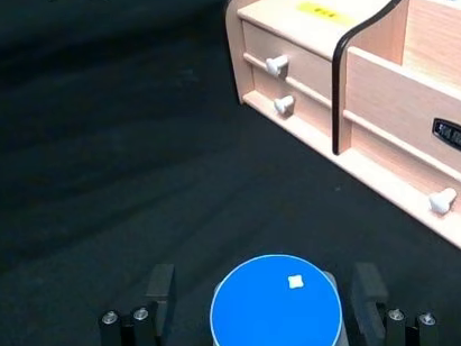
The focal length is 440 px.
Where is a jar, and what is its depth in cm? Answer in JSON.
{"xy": [277, 317], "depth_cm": 18.1}
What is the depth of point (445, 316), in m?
0.224
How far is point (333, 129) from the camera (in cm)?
29.9
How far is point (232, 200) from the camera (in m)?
0.302
